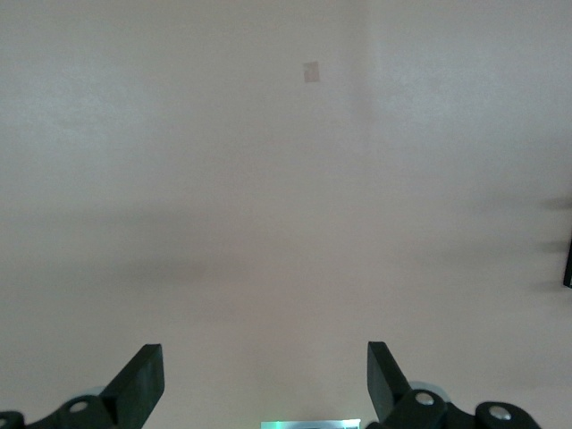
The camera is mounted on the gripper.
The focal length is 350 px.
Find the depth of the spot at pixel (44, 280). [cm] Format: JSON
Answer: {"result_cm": 60.0}
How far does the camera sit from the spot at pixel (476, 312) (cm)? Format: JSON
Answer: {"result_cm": 63.2}
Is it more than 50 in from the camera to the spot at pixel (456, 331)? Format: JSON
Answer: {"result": false}
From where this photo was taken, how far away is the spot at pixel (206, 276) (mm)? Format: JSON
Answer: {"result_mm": 606}
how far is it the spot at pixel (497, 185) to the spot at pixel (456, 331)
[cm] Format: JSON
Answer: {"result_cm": 27.4}
